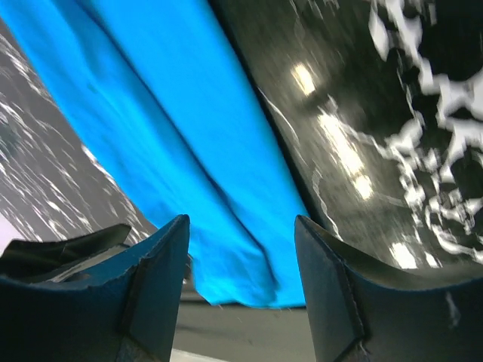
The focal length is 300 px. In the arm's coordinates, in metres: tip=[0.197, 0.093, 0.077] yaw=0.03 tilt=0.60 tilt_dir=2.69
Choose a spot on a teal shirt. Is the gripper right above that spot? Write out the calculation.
Teal shirt: at (166, 136)
Spot straight below the gripper: (294, 163)
Gap right in the picture ~ -0.097 m
Gap up in the picture ~ 0.004 m
Picture right, in the arm's axes = (cos(yaw), sin(yaw)) = (cos(0.03), sin(0.03)) = (1.000, 0.030)
Picture up, in the arm's axes = (-sin(yaw), cos(yaw)) = (-0.030, 1.000)
Move = gap right * picture right + gap up * picture up = -0.097 * (1.000, 0.030) + 0.004 * (-0.030, 1.000) = (-0.097, 0.001) m
Goal = tip + move = (0.197, 0.093) + (-0.097, 0.001) = (0.100, 0.094) m
Distance to move = sqrt((-0.097)**2 + 0.001**2) = 0.097 m
Lined up (within 0.02 m)? 0.097 >= 0.02, so no
